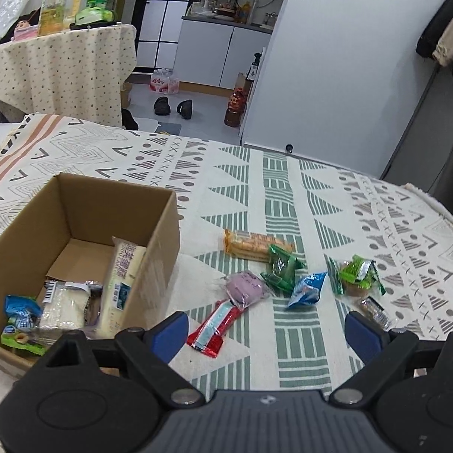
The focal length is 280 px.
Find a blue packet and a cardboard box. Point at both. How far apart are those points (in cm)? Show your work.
Blue packet: at (307, 291), depth: about 30.5 cm
Cardboard box: at (60, 236), depth: about 26.1 cm
Difference in the image plane: about 29.5 cm
Depth difference = 30.5 - 26.1 = 4.4 cm
Straight-line distance = sqrt(difference in the image plane^2 + depth difference^2) = sqrt(29.5^2 + 4.4^2) = 29.8 cm
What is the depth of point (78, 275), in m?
0.25
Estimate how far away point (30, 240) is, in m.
0.20
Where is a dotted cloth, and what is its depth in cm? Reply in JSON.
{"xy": [73, 73], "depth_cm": 52.1}
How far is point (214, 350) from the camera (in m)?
0.25
